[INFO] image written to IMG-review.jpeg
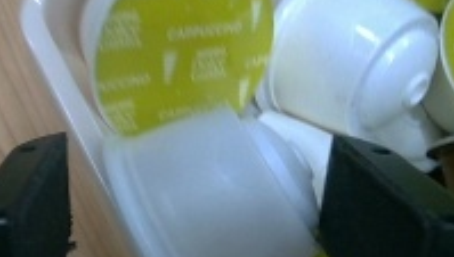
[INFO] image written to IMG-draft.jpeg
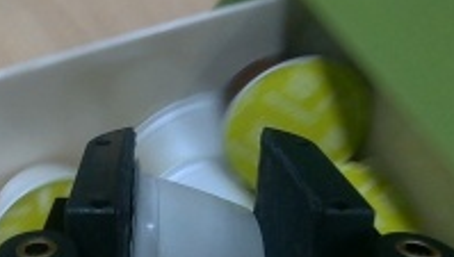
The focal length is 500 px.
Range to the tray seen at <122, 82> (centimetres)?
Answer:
16.4
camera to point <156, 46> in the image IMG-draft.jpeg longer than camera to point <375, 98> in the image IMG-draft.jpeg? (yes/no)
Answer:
No
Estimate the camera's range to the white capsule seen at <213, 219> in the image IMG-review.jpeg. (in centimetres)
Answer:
9.6
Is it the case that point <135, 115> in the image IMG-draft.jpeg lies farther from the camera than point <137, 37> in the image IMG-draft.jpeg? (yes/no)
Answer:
Yes
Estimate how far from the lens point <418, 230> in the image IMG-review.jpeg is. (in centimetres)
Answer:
7.5
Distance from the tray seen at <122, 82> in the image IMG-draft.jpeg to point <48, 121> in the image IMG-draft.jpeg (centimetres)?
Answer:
2.8
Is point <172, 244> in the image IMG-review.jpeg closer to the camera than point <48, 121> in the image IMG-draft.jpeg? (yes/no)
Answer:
Yes
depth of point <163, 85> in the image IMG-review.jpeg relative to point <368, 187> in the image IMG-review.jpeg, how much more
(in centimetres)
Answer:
4.0
